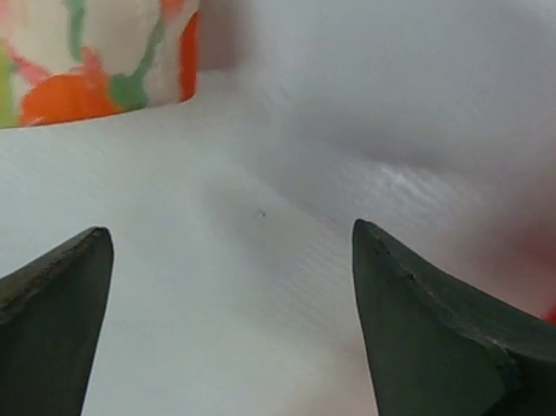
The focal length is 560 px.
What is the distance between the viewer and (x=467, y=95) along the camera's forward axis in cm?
14.9

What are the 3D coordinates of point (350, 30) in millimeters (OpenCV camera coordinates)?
(19, -48, 148)

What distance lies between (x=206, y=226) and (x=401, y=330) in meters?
0.104

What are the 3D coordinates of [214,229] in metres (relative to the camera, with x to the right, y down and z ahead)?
(-0.022, 0.007, 0.195)

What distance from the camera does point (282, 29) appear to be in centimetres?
15.3

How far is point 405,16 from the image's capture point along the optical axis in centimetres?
14.3

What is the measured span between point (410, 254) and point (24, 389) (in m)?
0.077

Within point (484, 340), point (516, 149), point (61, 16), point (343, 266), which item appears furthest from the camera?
point (343, 266)

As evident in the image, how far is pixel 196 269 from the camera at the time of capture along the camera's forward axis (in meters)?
0.207

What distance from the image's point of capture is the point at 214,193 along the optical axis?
18.8cm

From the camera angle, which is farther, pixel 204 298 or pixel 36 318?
pixel 204 298

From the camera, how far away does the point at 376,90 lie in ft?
0.506

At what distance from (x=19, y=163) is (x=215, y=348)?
0.103 metres

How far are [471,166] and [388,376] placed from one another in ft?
0.231

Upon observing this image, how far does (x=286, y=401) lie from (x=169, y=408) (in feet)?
0.186

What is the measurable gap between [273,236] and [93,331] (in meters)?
0.075

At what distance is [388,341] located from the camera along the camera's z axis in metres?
0.113

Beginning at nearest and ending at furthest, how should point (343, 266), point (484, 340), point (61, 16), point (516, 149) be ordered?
point (484, 340) < point (61, 16) < point (516, 149) < point (343, 266)

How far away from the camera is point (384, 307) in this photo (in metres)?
0.116

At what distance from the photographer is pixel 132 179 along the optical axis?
19.3 centimetres

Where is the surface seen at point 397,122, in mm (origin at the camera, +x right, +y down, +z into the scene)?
(33, -24, 158)

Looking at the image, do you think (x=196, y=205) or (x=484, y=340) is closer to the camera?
(x=484, y=340)

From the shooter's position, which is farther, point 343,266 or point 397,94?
point 343,266
